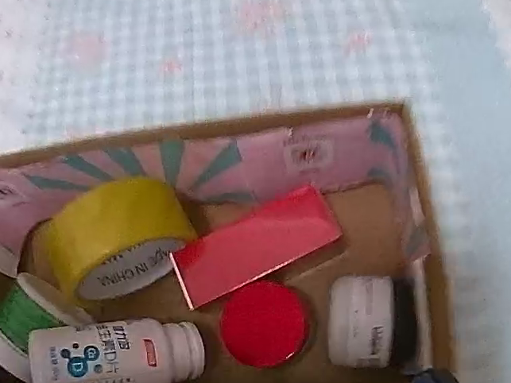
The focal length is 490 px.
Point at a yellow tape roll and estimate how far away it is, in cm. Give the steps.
Pixel: (118, 232)
Opposite edges: (53, 270), (180, 206)
Span in the image = sqrt((180 - 53)**2 + (270 - 206)**2) = 142 px
Real span ~ 8.7 cm
Depth = focal length * real span / span in the image = 490 * 8.7 / 142 = 30.0 cm
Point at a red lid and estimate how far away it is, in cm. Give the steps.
Pixel: (263, 324)
Opposite edges: (219, 324), (310, 324)
Span in the image = 310 - 219 = 91 px
Real span ~ 5.4 cm
Depth = focal length * real span / span in the image = 490 * 5.4 / 91 = 29.1 cm
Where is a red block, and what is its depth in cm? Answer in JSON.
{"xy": [254, 251], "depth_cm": 29.4}
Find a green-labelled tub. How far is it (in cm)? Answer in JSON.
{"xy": [15, 322], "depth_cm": 29.8}
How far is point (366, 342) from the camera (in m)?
0.251
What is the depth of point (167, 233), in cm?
28.9
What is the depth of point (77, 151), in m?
0.291
